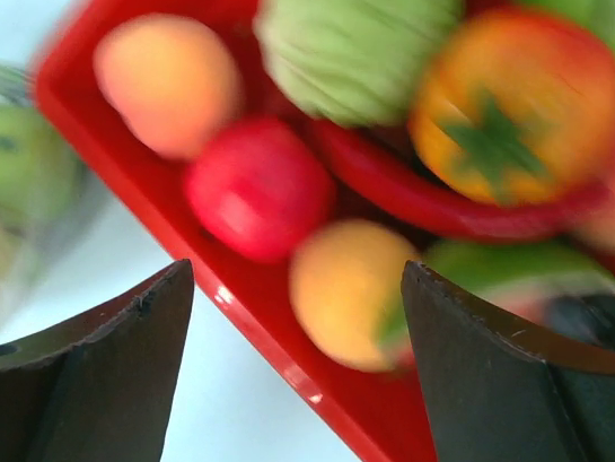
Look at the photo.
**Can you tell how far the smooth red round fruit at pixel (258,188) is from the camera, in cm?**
22 cm

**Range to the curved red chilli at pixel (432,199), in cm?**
21 cm

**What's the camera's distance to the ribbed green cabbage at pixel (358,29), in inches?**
7 in

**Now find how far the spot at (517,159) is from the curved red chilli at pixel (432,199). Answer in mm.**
49 mm

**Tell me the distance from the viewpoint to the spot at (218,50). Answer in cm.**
23 cm

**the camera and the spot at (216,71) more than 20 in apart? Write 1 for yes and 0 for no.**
0

